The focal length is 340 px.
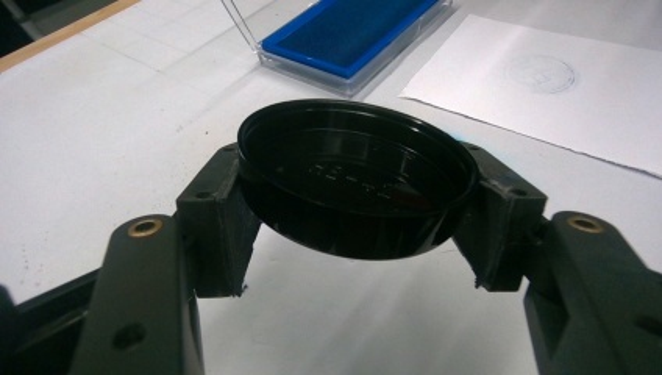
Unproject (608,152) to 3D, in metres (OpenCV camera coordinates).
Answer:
(0.136, -0.018, 0.166)

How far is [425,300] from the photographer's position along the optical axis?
13.5 centimetres

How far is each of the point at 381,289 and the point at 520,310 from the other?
0.173ft

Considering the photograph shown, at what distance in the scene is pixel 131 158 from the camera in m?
0.212

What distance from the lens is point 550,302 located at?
6.7cm

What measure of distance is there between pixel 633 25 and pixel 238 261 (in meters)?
0.293

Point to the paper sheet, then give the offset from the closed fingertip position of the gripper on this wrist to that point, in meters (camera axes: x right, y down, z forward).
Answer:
(547,86), offset (0.124, -0.055, 0.092)

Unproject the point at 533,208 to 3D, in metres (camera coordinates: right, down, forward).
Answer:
(0.044, 0.004, 0.073)

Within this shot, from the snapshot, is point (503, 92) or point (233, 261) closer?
point (233, 261)

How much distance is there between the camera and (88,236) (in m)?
0.178

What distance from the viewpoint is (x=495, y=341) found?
122 mm

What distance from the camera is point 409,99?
8.29 inches

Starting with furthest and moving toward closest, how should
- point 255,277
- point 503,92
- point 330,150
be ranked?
point 503,92 → point 255,277 → point 330,150

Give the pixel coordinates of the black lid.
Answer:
[355, 177]

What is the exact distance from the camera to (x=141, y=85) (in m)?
0.267

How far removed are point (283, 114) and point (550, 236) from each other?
0.080 metres

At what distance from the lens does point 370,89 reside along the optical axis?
0.221 meters

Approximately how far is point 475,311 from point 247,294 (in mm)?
93

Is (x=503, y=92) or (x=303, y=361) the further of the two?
(x=503, y=92)
